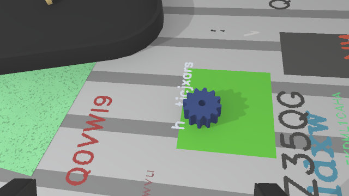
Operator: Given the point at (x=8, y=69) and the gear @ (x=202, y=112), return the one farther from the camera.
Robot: the point at (x=8, y=69)
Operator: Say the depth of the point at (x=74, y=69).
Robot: approx. 258 mm
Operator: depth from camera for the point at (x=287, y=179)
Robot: approx. 185 mm
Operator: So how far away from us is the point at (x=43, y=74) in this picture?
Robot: approx. 258 mm
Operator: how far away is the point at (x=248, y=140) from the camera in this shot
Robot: approx. 204 mm
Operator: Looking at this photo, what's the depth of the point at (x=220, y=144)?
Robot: approx. 203 mm
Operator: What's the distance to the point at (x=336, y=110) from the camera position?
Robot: approx. 212 mm
